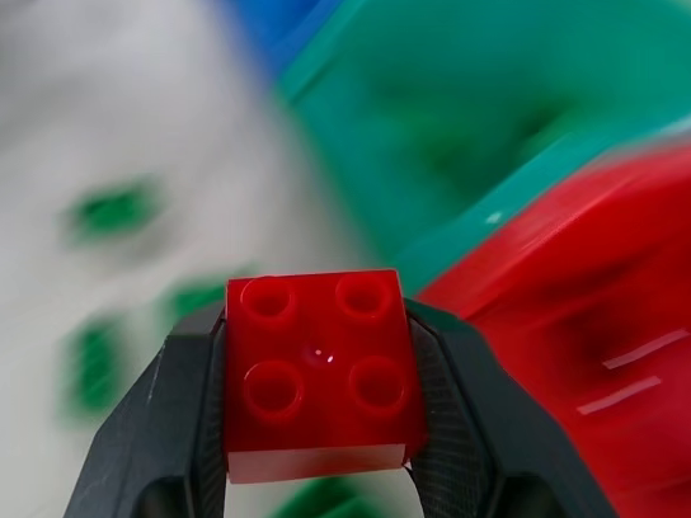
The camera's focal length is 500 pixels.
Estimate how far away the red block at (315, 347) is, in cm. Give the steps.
True size ≈ 3.4 cm
Edge pixels: (308, 275), (328, 473)
Size in pixels = √((328 − 308)² + (473 − 275)²) = 199 px
Distance from the camera = focal length × true size / size in pixels = 500 × 3.4 / 199 = 8.5 cm
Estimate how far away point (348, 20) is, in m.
0.201
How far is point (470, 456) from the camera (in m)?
0.061
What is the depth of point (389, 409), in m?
0.077
